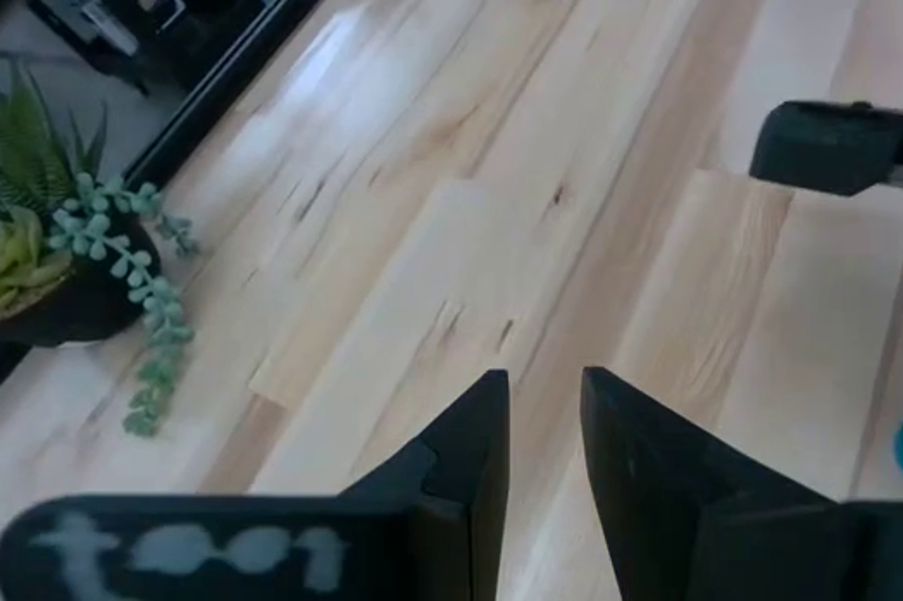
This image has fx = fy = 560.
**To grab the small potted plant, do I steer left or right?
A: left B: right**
A

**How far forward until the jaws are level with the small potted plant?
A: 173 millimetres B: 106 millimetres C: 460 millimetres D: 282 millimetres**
A

